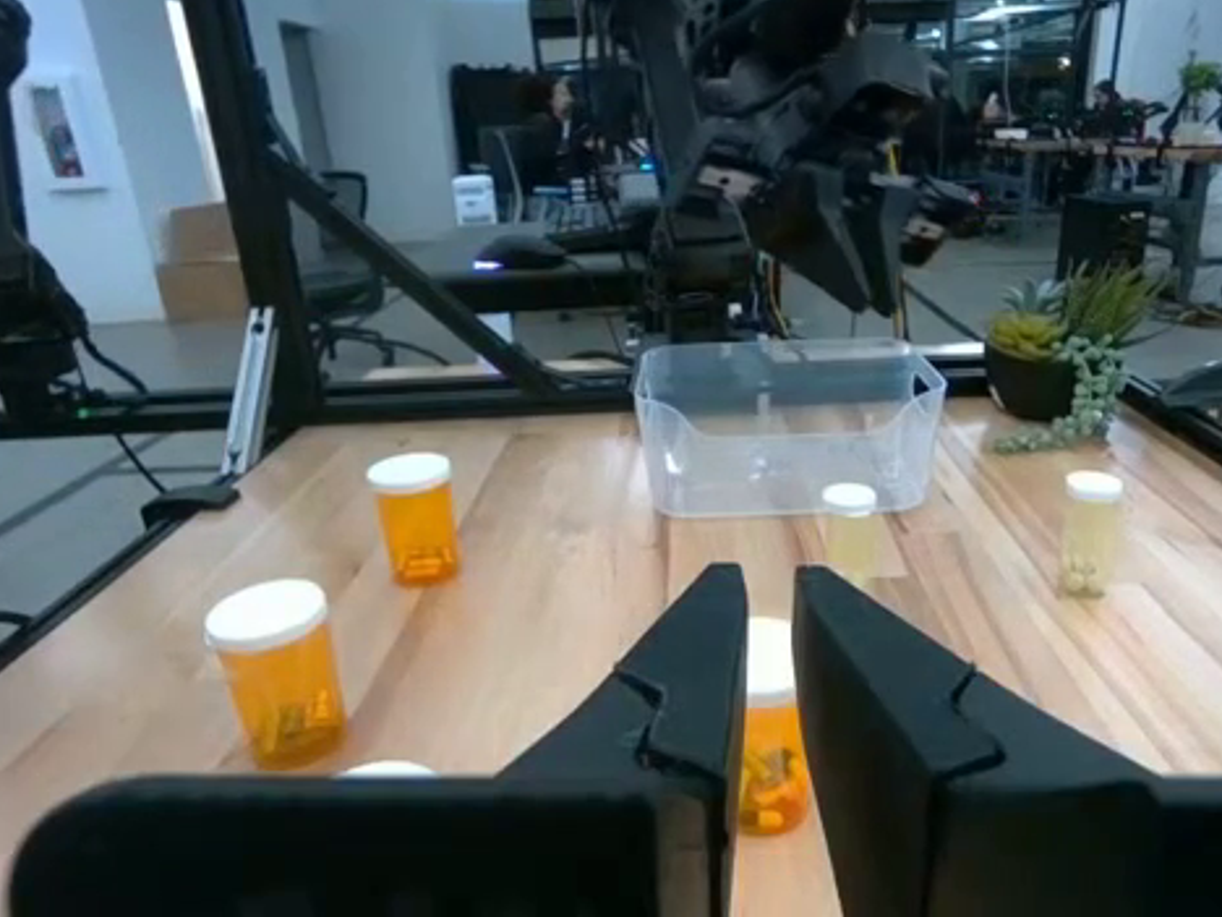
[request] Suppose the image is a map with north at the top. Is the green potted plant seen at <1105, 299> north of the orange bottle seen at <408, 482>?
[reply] yes
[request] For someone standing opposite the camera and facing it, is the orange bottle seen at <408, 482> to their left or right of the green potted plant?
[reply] right
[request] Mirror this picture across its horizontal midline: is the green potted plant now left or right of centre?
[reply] right
